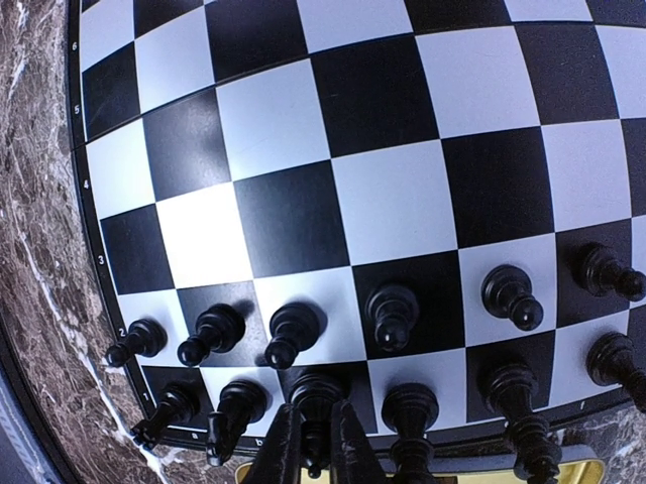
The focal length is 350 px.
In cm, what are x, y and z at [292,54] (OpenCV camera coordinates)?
(-0.6, -5.6, 9.3)

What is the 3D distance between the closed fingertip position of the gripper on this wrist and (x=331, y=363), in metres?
0.020

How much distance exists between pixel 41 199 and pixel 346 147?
0.167 meters

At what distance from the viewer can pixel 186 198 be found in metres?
0.109

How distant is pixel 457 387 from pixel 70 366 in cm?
20.9

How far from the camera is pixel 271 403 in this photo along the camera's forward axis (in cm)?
11.7

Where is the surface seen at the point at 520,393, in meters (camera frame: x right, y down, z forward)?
(0.061, 0.045, 0.084)

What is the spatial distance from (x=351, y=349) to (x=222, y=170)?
69mm

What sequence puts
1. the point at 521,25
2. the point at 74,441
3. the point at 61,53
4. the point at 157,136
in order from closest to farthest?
the point at 521,25, the point at 157,136, the point at 61,53, the point at 74,441

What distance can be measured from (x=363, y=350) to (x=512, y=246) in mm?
55

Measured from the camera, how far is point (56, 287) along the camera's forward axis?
6.15 inches

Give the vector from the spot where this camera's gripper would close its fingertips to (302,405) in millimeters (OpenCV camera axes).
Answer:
(-4, -8, -6)

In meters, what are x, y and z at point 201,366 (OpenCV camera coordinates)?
(-0.042, 0.047, 0.120)

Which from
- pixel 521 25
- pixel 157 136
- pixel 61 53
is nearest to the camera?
pixel 521 25

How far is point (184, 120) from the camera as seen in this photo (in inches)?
4.11

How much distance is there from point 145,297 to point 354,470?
0.098 m

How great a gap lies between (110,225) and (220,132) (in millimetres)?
60

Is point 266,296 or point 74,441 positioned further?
point 74,441

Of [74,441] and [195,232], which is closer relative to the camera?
[195,232]

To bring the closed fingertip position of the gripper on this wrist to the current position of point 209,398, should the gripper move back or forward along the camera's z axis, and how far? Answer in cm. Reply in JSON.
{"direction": "forward", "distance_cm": 2.9}

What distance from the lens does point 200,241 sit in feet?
0.363

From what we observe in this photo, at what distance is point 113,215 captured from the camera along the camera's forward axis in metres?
0.118

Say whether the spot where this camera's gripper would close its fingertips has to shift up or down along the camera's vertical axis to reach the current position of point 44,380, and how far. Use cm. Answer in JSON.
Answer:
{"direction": "down", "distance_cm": 4.5}

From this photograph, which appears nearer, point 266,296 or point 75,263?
point 266,296

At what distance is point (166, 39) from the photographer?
0.331ft

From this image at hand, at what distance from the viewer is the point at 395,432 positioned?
0.331 ft

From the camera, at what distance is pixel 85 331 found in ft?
0.512
